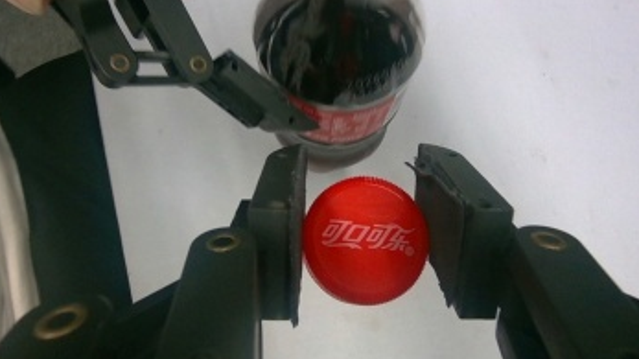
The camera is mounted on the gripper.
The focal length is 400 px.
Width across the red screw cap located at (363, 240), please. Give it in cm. Probably around 2.5cm.
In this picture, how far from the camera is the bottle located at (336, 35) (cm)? Somewhere near 11.9cm.
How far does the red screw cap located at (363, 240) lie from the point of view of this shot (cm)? I'd estimate 7.9cm.
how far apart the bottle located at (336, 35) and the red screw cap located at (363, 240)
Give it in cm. Around 6.5cm.
